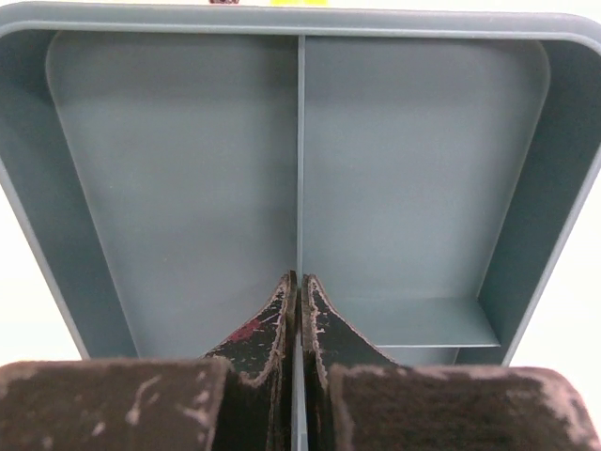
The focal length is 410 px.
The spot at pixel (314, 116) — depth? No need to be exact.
Around 13 cm.
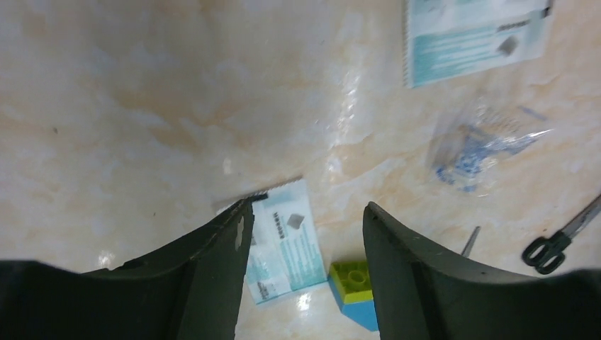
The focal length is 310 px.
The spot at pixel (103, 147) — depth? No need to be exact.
Around 16 cm.
